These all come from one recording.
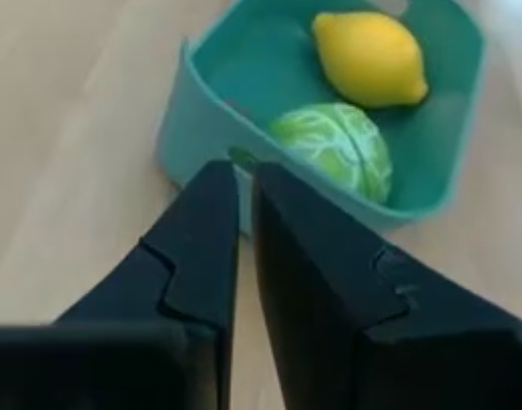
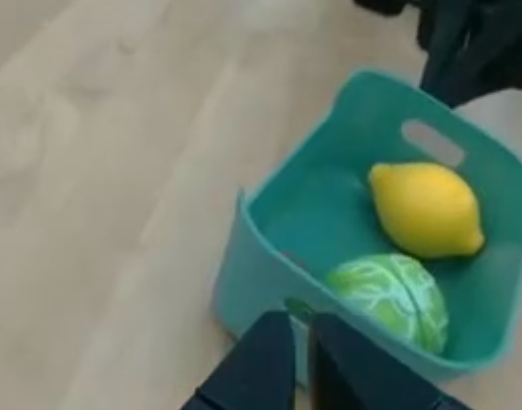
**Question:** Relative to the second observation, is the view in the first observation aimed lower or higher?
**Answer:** Lower

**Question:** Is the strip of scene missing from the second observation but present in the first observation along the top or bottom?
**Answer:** Bottom

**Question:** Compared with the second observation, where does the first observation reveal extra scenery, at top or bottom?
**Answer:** Bottom

